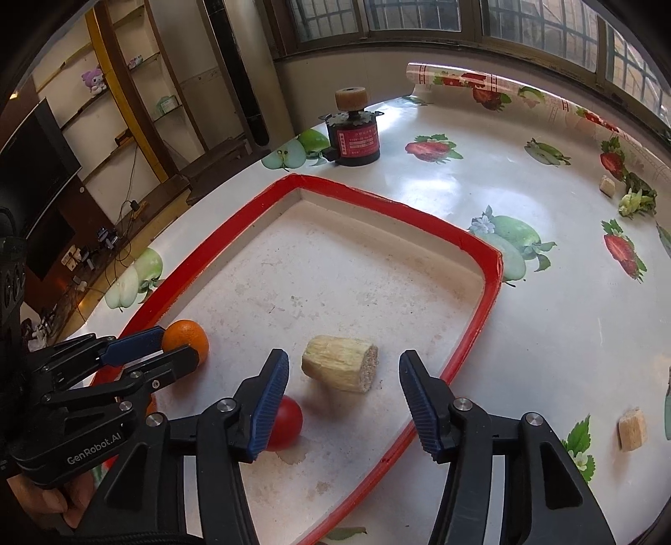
estimated depth of the table near <545, 327> ... 14 cm.
closer: pixel <176, 466> or pixel <254, 348> ... Pixel <176, 466>.
pixel <417, 421> camera range ... 9 cm.
farther target (pixel <411, 234>, pixel <420, 310>) ... Pixel <411, 234>.
measured distance the table near <545, 327> to pixel <420, 310> ... 9 cm.
pixel <241, 101> depth (from camera) ... 131 cm.
